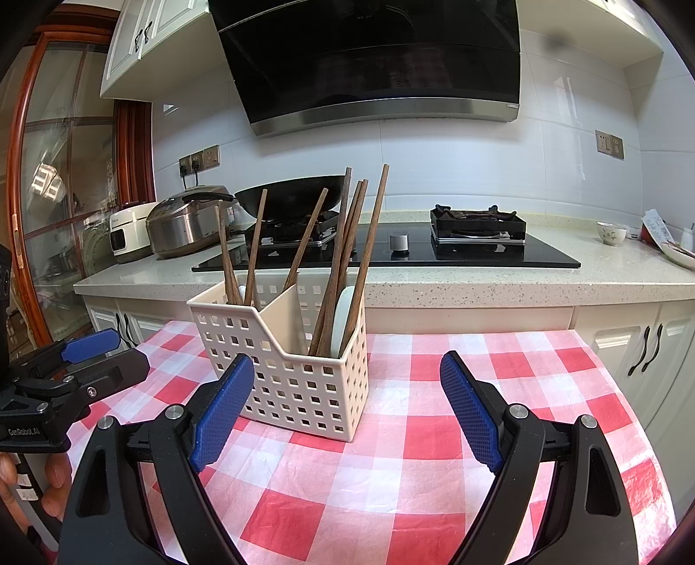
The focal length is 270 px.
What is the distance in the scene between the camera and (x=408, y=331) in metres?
0.406

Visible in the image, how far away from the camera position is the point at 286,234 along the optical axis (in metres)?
0.636

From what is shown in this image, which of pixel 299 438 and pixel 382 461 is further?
pixel 299 438

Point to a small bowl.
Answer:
[612, 233]

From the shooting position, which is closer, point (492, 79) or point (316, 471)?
point (316, 471)

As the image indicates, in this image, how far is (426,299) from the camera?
0.361m

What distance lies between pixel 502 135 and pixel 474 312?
744 millimetres

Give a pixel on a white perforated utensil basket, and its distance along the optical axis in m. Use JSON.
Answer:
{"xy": [298, 382], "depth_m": 0.210}

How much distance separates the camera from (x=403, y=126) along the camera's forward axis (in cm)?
79.7

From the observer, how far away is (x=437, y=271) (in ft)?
1.277

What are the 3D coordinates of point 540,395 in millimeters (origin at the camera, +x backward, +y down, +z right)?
(-235, 131, 225)

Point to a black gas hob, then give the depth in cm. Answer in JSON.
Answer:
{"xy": [434, 250], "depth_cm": 48.9}

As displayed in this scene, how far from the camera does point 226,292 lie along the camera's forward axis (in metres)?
0.264

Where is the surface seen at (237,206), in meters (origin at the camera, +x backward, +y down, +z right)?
(-1.010, -0.311, -0.449)

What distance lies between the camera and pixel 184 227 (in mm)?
720

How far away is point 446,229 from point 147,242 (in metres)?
1.096

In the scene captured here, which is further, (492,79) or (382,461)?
(492,79)

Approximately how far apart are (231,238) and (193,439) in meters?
0.991

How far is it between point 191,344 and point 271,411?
11.13 inches

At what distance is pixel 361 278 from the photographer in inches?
8.96

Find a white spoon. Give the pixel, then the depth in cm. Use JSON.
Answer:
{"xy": [340, 320], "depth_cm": 23.6}
